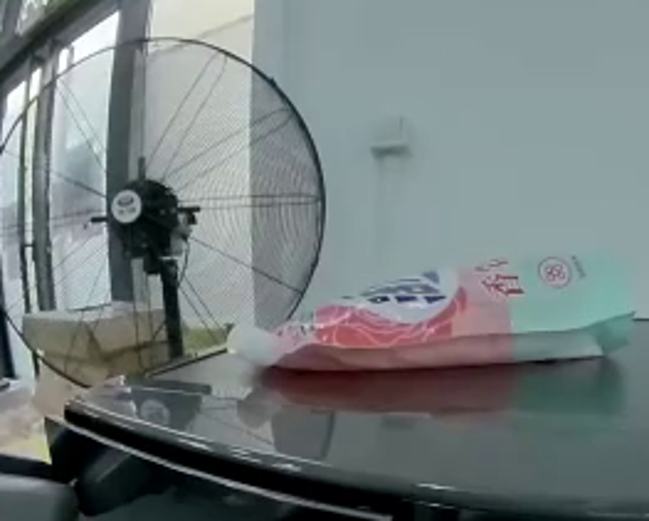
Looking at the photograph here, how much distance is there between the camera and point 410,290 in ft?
0.811

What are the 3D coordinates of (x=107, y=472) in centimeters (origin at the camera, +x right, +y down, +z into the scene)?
(-9.3, 8.3, 12.8)

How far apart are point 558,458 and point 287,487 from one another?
85 mm

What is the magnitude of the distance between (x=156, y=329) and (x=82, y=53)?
1.873 meters

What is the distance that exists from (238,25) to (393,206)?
3.852 feet

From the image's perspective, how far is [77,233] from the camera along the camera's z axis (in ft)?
6.262

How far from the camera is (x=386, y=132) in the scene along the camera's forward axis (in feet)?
2.896

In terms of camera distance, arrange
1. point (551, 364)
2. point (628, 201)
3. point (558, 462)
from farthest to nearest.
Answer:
point (628, 201)
point (551, 364)
point (558, 462)

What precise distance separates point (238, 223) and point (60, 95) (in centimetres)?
191.1

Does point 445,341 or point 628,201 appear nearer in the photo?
point 445,341

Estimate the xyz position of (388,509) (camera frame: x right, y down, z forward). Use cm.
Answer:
(1.7, 6.8, 8.6)

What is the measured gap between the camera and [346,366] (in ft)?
0.707

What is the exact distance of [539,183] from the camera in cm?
73.6

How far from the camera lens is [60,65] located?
205.3 cm

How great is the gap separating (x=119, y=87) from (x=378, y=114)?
1480 mm

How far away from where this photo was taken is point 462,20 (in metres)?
0.813

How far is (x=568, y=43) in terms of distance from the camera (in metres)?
0.716

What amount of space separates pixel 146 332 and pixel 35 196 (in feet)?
5.310

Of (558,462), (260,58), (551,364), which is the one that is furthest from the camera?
(260,58)

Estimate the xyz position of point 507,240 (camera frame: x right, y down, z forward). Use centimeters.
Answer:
(38.7, -5.5, 75.9)

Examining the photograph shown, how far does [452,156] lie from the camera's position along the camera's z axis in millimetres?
816

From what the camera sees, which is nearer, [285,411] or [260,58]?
[285,411]

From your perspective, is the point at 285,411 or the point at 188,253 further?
the point at 188,253
